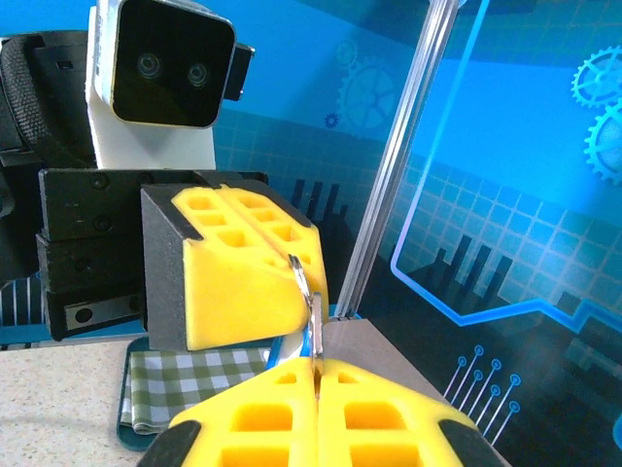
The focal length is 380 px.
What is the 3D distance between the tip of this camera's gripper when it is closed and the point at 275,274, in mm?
30

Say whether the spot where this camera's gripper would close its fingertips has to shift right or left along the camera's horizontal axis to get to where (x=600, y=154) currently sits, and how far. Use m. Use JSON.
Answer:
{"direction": "right", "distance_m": 0.401}

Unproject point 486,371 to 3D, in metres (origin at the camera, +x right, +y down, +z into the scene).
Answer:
(0.300, 0.231, 0.652)

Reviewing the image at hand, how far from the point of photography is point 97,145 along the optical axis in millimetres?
150

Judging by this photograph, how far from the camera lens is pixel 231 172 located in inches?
6.34

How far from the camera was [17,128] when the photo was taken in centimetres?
18.3

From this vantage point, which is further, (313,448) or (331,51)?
(331,51)

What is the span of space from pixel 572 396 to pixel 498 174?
1.180 feet

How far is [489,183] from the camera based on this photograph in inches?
26.37

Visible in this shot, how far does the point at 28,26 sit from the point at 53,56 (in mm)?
432

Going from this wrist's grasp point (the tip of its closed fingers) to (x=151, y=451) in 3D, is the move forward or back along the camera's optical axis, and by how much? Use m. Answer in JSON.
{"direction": "back", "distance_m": 0.036}

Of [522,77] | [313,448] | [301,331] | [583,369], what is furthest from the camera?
[522,77]

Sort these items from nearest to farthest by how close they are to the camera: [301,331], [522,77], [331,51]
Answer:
[301,331] → [522,77] → [331,51]

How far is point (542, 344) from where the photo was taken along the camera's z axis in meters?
0.58

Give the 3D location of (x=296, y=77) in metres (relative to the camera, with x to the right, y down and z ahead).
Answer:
(-0.028, -0.286, 0.679)

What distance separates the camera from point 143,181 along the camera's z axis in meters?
0.14

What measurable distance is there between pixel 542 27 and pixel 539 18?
0.02 m

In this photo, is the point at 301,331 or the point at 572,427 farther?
the point at 572,427

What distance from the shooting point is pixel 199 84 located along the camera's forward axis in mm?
143

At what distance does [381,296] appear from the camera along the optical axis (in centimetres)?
88.8

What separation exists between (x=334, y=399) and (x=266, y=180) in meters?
0.14

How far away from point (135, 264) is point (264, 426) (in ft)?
0.33

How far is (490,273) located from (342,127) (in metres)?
0.39

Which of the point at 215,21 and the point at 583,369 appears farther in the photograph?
the point at 583,369

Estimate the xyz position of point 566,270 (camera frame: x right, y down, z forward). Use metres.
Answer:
(0.374, 0.049, 0.556)

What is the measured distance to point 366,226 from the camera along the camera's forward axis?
2.931 feet

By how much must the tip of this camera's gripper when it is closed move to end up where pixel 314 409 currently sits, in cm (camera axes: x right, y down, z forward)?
(-0.1, -0.4, -2.5)
